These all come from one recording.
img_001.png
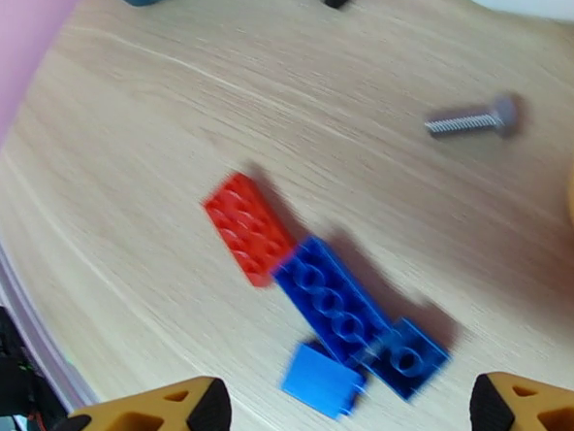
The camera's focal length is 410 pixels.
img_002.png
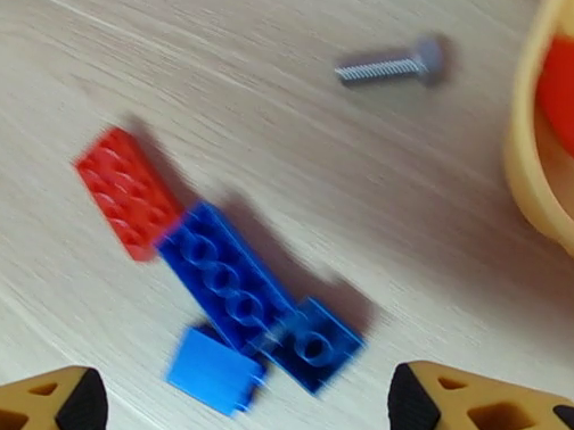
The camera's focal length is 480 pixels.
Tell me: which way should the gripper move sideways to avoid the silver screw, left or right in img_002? Left.
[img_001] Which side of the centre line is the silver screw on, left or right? Right.
